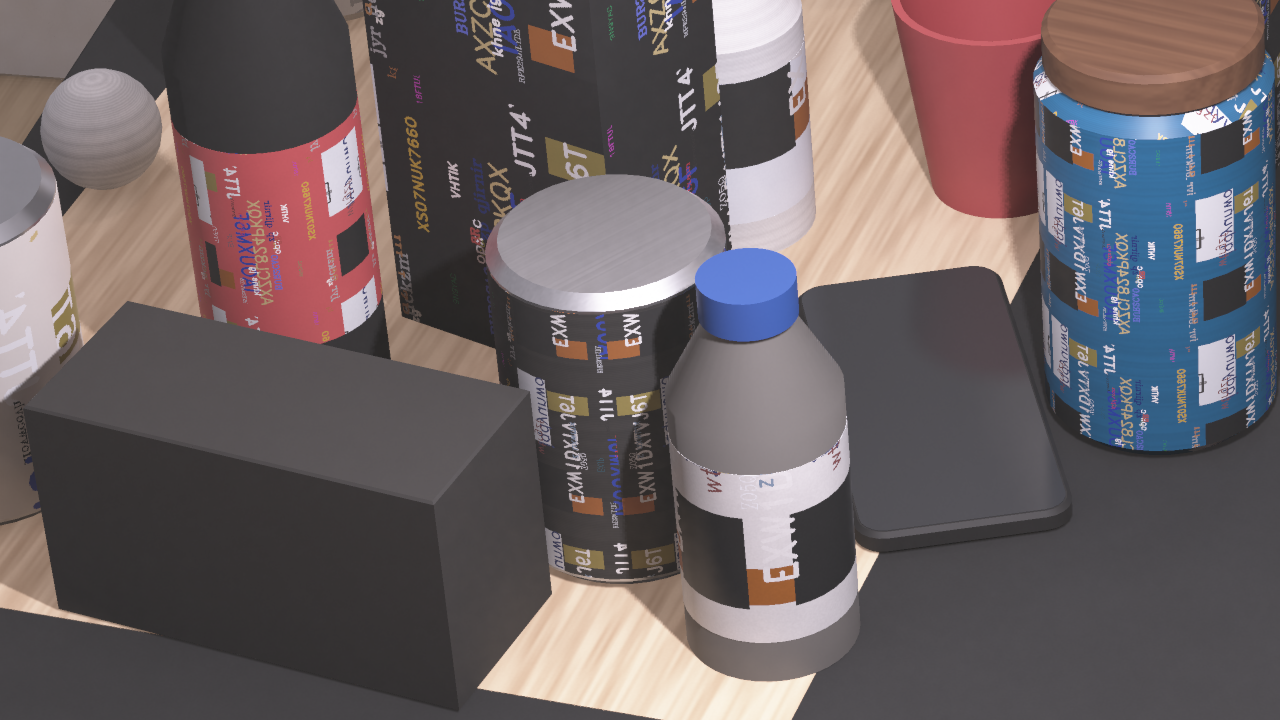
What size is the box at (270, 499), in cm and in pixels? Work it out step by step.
Actual size: about 16.4 cm
Opposite edges: (30, 446), (548, 562)
Apparent size = sqrt((548 - 30)^2 + (562 - 446)^2) = 531 px
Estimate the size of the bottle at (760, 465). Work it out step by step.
Actual size: about 13.7 cm
Opposite edges: (744, 248), (776, 680)
Apparent size = sqrt((776 - 744)^2 + (680 - 248)^2) = 433 px
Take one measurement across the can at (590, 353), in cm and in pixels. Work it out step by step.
Actual size: about 12.5 cm
Opposite edges: (560, 570), (616, 175)
Apparent size = sqrt((616 - 560)^2 + (570 - 175)^2) = 399 px
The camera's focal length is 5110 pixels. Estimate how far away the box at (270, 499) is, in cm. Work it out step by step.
Distance = focal length * actual size / apparent size = 5110 * 16.4 / 531 = 157.8 cm
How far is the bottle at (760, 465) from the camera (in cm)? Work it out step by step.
Distance = focal length * actual size / apparent size = 5110 * 13.7 / 433 = 161.7 cm
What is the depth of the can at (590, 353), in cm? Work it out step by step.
Distance = focal length * actual size / apparent size = 5110 * 12.5 / 399 = 160.1 cm
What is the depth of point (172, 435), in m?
1.55
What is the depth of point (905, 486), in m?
1.62
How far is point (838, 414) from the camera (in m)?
1.52
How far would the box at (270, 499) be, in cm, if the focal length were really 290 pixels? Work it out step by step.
Distance = focal length * actual size / apparent size = 290 * 16.4 / 531 = 9.0 cm
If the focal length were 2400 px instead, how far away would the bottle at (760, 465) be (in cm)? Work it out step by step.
Distance = focal length * actual size / apparent size = 2400 * 13.7 / 433 = 75.9 cm
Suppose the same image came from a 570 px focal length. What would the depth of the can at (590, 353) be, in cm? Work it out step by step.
Distance = focal length * actual size / apparent size = 570 * 12.5 / 399 = 17.9 cm
